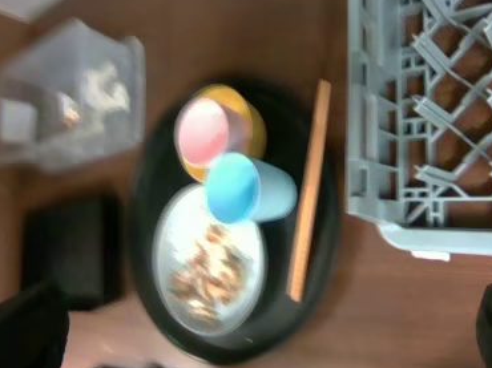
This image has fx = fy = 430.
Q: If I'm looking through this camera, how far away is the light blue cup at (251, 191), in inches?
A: 18.9 inches
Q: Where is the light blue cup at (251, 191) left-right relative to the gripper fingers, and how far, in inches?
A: 0.9 inches left
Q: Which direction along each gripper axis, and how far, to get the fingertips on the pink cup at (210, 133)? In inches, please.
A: 2.9 inches left, 5.1 inches down, 16.0 inches forward
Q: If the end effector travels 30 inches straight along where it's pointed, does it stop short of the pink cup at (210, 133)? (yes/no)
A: no
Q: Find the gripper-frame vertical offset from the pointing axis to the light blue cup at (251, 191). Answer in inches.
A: 6.9 inches down
